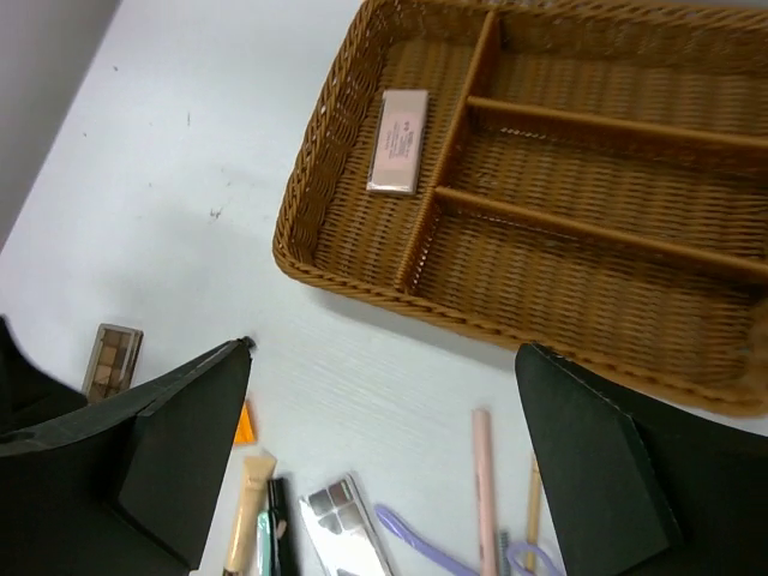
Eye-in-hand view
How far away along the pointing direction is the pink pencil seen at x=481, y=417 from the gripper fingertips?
94 millimeters
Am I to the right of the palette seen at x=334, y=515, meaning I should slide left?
yes
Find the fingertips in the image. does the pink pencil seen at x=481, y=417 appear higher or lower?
lower
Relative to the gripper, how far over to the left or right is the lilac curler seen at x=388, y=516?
right by 7 millimeters
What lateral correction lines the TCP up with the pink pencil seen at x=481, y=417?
right by 84 millimeters
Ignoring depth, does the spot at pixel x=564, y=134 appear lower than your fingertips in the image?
no
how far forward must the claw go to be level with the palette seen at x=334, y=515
36 millimeters
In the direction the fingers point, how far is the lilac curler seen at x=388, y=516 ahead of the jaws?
32 millimeters
